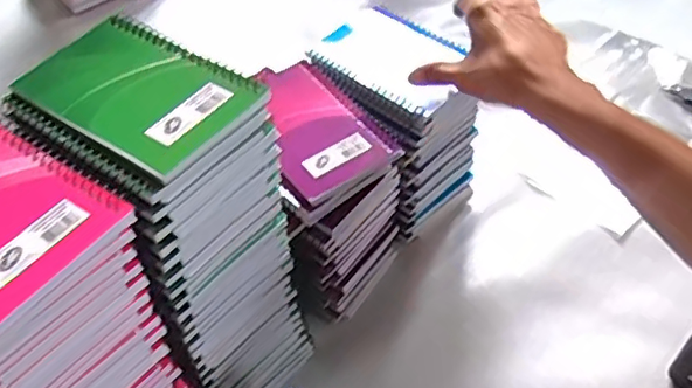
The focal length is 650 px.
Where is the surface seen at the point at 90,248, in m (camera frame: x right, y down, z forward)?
(-0.121, 0.026, 0.309)

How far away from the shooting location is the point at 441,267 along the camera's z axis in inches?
23.99

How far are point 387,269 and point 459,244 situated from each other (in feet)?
0.26

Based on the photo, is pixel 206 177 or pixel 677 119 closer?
pixel 206 177

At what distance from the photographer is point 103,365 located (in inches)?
13.97

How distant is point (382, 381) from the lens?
0.54 m

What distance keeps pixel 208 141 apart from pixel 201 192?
0.03 m

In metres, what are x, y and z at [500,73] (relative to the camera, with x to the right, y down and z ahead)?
(0.096, -0.075, 0.404)

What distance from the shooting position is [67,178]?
0.33 meters

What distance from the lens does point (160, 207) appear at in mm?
336

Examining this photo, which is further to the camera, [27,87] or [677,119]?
[677,119]

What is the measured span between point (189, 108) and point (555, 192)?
1.370 ft

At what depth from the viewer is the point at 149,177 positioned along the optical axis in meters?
0.33

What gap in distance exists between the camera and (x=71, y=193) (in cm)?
32.3

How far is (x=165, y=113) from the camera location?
359mm

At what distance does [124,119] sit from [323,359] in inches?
11.43

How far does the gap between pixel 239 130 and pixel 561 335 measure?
1.142 ft

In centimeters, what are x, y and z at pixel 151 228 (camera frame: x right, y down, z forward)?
(-10.1, 1.8, 34.0)

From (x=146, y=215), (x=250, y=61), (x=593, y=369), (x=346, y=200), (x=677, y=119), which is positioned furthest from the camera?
(x=250, y=61)

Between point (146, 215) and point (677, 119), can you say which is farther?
point (677, 119)

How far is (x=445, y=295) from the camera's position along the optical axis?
23.08 inches

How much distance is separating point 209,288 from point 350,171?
0.14 m

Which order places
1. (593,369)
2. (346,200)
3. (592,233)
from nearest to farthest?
(346,200) < (593,369) < (592,233)
